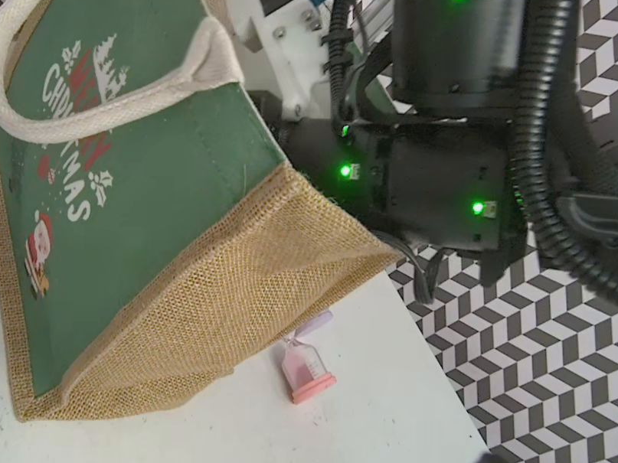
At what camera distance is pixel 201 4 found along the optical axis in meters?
0.21

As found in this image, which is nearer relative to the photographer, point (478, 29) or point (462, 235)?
point (478, 29)

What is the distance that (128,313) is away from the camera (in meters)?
0.23

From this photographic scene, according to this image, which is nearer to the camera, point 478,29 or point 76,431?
point 478,29

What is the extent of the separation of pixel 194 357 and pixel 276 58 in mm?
163

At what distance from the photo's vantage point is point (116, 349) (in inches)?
9.62

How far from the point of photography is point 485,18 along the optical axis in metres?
0.21

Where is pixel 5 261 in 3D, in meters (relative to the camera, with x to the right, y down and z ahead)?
(-0.207, 0.022, 0.319)

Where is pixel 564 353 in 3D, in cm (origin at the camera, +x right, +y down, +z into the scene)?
(28.5, 12.7, 73.5)

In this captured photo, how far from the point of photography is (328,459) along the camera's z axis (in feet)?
1.62

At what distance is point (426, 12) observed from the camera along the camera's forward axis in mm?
219

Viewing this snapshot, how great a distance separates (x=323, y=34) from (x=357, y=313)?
424mm

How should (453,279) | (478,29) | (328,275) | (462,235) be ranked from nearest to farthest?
(478,29) → (462,235) → (328,275) → (453,279)

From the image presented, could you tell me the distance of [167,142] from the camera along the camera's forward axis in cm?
22.2

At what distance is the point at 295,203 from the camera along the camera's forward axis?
0.19 metres

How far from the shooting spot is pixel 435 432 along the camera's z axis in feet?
2.11

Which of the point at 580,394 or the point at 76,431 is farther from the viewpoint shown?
the point at 580,394

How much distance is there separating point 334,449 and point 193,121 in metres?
0.38

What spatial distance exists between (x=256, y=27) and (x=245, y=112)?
0.11 meters

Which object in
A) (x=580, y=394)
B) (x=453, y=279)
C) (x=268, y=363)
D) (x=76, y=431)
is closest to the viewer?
(x=76, y=431)

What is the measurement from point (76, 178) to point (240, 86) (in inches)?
4.97

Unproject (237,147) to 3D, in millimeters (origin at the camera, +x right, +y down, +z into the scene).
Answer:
(-28, -31, 198)

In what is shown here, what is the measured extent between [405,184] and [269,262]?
6.7 centimetres
